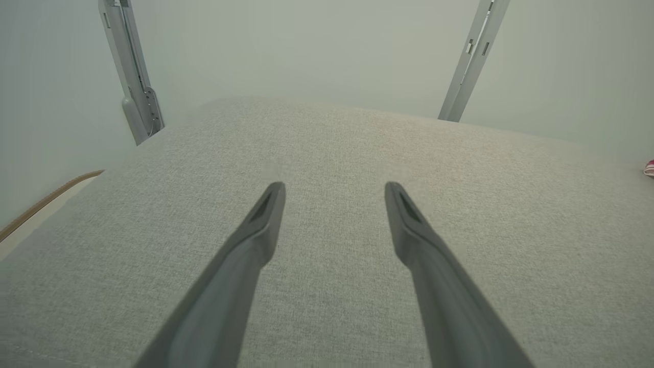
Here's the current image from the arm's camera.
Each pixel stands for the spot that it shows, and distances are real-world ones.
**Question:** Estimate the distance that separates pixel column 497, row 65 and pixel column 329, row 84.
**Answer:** 49.4cm

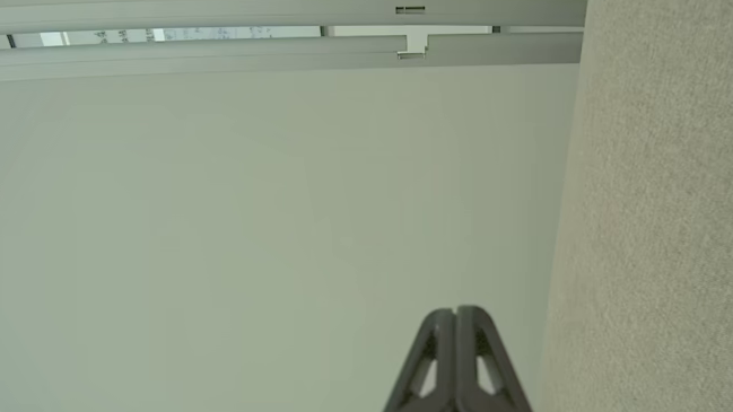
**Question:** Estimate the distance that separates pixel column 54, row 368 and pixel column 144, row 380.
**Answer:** 14.4cm

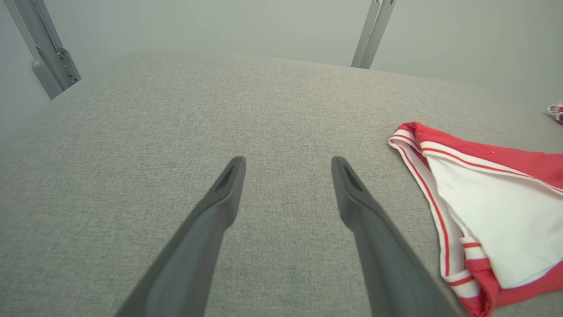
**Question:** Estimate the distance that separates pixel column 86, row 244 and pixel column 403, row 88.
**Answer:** 46.4cm

